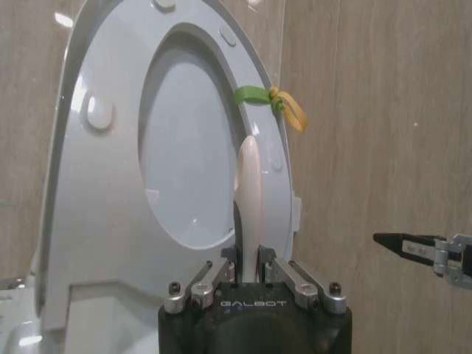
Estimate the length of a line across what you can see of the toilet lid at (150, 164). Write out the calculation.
True span: about 37.5 cm
Edge pixels: (50, 164), (287, 164)
Span in pixels = 287 - 50 = 237 px
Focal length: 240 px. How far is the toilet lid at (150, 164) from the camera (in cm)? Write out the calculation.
Distance = focal length * true span / span in pixels = 240 * 37.5 / 237 = 38.0 cm
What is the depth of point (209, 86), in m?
0.490
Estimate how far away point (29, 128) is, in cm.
52.2
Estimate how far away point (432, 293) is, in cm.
55.6
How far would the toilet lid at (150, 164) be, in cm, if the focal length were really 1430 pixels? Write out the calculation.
Distance = focal length * true span / span in pixels = 1430 * 37.5 / 237 = 226.3 cm
